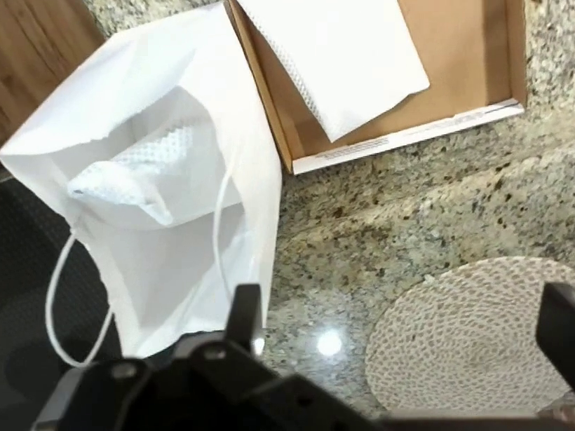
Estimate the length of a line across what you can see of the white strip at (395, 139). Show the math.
Real span ≈ 31.5 cm
Opposite edges: (292, 168), (520, 105)
Span in pixels = √((520 - 292)² + (168 - 105)²) = 237 px
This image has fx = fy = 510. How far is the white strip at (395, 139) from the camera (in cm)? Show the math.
Depth = focal length · real span / span in pixels = 510 · 31.5 / 237 = 67.8 cm
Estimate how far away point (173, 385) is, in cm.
11.2
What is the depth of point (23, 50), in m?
1.380
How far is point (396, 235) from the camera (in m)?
0.674
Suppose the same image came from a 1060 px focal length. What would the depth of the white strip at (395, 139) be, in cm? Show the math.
Depth = focal length · real span / span in pixels = 1060 · 31.5 / 237 = 140.9 cm
